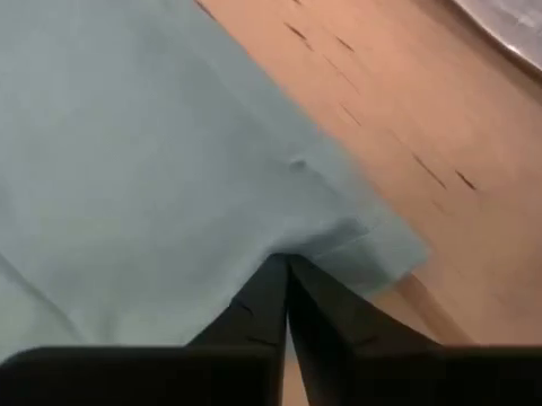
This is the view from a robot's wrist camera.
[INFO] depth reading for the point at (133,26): 13.9 cm.
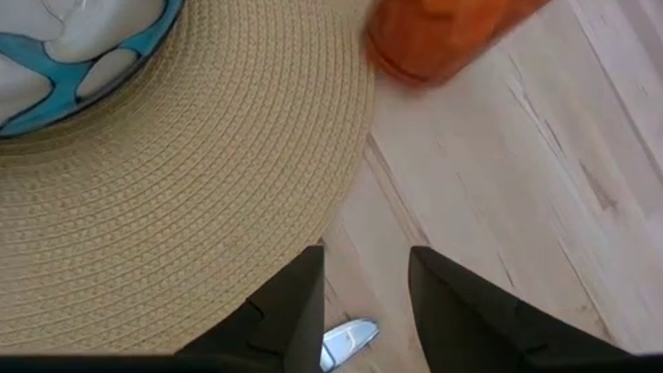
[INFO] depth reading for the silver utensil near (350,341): 22.3 cm.
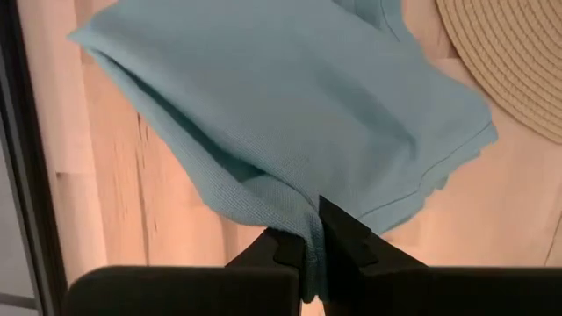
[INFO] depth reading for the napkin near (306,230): 7.7 cm.
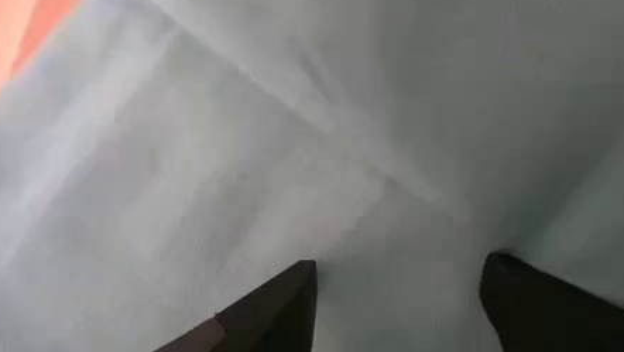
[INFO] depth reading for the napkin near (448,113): 10.3 cm.
